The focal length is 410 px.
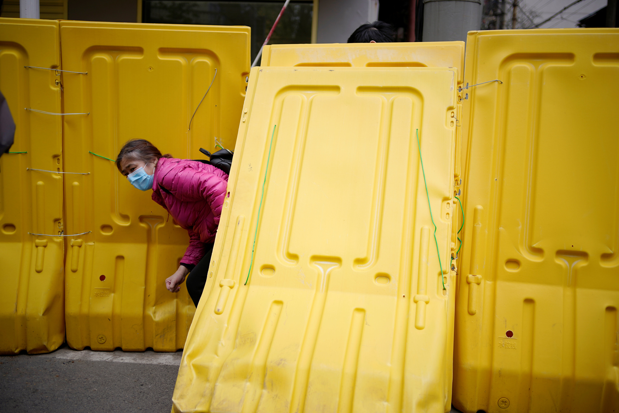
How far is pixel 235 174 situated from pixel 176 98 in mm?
934

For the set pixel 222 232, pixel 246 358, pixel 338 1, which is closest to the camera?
pixel 246 358

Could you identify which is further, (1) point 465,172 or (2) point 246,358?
(1) point 465,172

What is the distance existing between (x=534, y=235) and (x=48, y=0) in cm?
627

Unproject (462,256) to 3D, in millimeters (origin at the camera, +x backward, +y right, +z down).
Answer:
(-2457, 915, 296)

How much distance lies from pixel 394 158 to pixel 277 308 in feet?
3.23

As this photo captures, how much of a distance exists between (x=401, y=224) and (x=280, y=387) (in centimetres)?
95

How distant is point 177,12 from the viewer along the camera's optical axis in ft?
18.3

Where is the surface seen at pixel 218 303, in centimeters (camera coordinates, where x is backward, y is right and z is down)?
(-196, -43, 46)

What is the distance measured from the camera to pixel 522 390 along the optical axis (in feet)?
7.46

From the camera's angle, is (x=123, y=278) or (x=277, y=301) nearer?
(x=277, y=301)

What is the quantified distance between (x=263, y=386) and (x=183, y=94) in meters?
1.98

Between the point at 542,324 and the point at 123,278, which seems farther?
the point at 123,278

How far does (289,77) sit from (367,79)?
458 millimetres

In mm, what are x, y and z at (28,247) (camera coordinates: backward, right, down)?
(-2871, -1963, 283)

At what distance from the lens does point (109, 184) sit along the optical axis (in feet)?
9.39

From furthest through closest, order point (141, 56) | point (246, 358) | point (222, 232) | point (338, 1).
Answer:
point (338, 1) > point (141, 56) > point (222, 232) > point (246, 358)

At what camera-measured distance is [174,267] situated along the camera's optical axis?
291 cm

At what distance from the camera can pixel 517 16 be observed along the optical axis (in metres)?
6.19

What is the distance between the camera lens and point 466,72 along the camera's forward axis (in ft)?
8.19

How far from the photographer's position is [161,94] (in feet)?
9.23

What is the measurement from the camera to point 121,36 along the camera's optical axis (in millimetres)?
2764

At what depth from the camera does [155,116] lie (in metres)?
2.83
